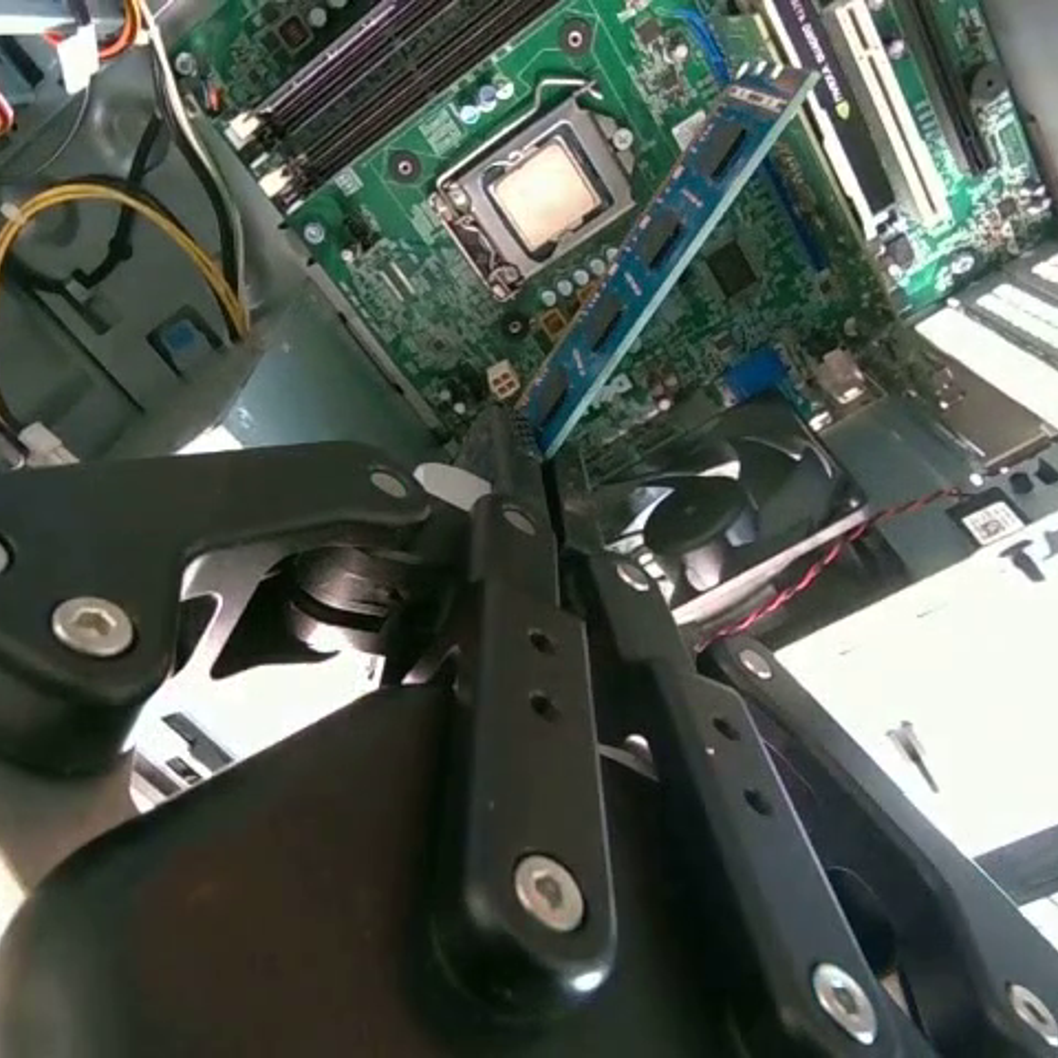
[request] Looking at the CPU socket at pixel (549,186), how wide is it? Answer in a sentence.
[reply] Width-wise, the CPU socket at pixel (549,186) comes in at 0.066 m.
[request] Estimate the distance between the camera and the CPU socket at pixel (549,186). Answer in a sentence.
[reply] The image puts the CPU socket at pixel (549,186) at a depth of 0.325 m.
